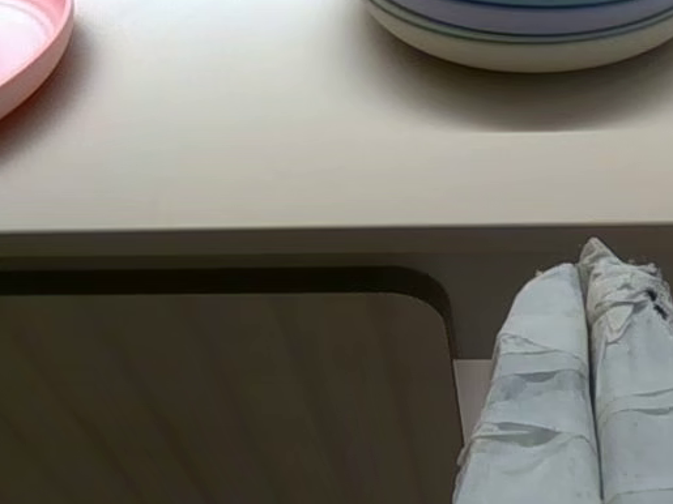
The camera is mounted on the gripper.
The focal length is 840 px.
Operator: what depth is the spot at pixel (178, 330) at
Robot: 40 cm
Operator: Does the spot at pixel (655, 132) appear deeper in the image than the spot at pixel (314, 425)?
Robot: No
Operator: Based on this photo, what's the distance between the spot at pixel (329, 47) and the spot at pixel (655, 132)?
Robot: 17 cm
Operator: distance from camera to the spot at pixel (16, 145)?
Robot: 42 cm
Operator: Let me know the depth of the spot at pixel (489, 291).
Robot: 35 cm
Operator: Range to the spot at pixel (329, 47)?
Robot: 44 cm
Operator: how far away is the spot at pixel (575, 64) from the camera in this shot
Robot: 37 cm
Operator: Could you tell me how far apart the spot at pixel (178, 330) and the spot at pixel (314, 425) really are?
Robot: 9 cm
